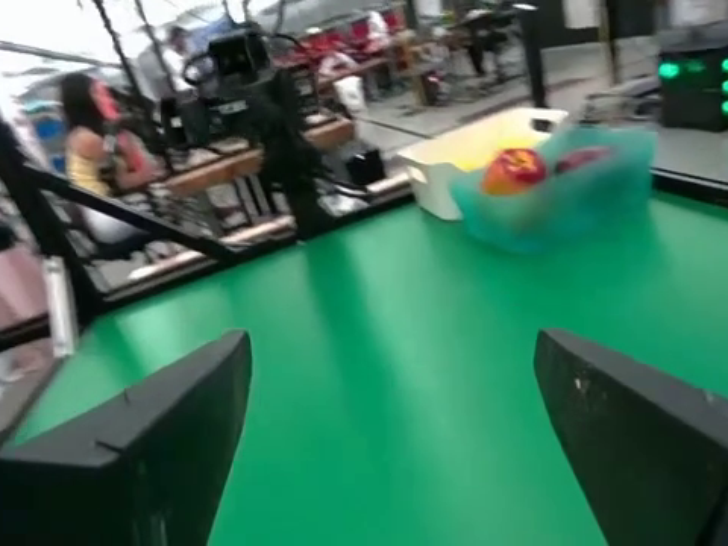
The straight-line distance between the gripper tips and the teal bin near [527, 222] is 422mm.
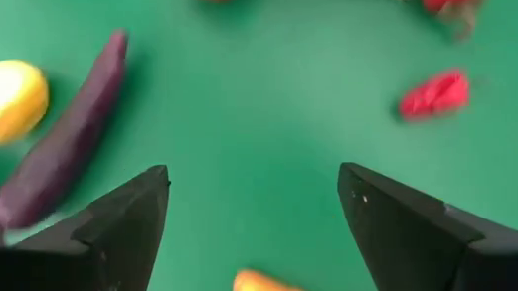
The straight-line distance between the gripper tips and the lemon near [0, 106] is 207mm.
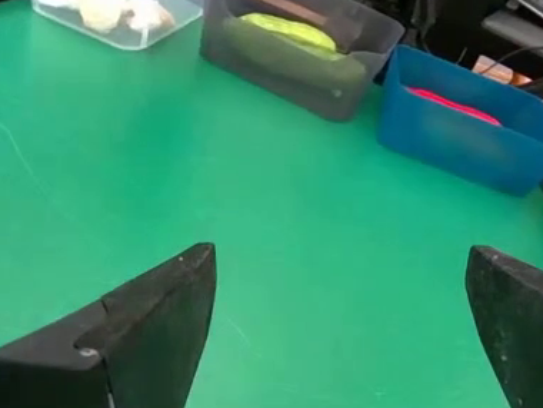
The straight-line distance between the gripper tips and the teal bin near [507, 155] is 393mm.
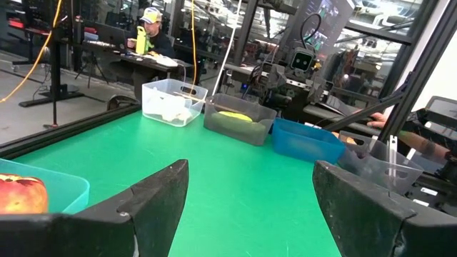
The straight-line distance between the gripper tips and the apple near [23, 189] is 203mm.
